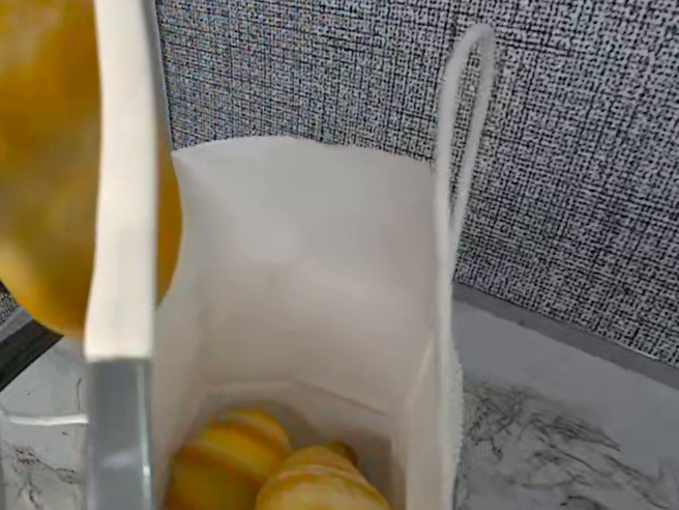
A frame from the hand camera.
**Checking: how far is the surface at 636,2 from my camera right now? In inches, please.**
20.5 in.

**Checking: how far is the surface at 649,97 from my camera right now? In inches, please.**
21.7 in.

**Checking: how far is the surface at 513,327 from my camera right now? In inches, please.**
25.0 in.

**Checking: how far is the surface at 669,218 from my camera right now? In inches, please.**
23.2 in.

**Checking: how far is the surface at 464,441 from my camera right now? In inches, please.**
21.7 in.

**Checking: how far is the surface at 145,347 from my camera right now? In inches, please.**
2.7 in.

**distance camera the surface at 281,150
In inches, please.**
13.0 in.

